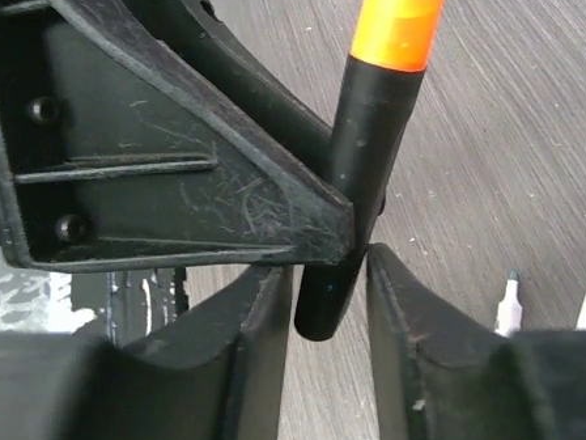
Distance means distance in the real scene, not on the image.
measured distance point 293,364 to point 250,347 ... 26.6 cm
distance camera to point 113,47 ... 11.2 cm
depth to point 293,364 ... 33.3 cm
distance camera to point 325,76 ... 42.0 cm
